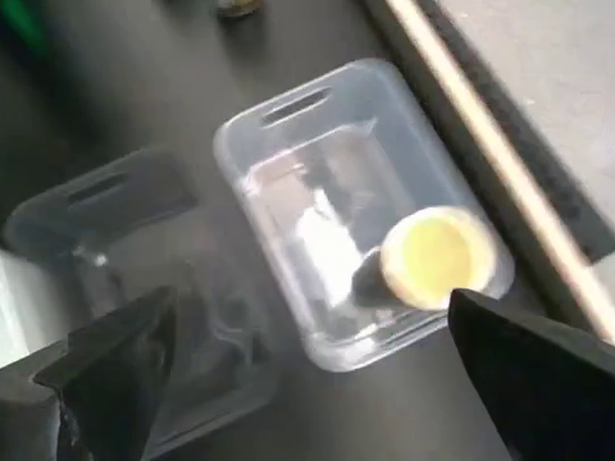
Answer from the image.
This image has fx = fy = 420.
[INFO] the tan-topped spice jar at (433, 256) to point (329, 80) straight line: 15.8 cm
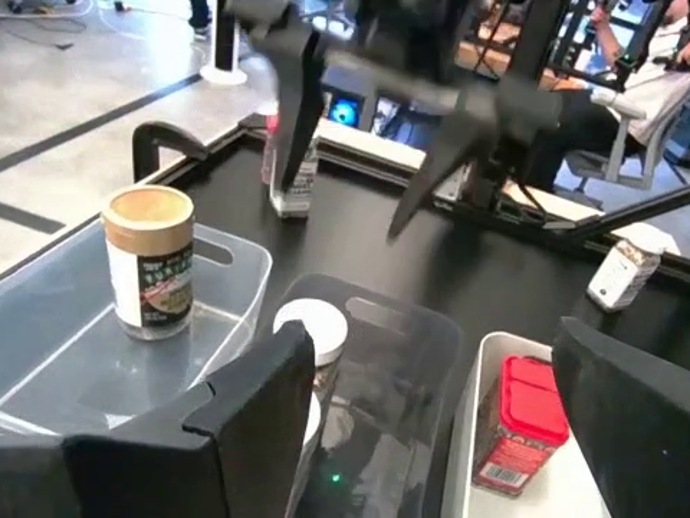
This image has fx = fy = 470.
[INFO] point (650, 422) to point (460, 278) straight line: 51.1 cm
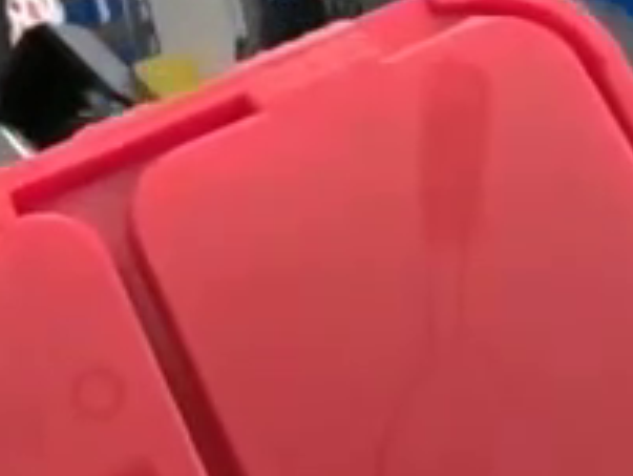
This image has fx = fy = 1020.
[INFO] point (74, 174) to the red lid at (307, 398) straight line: 2.1 cm
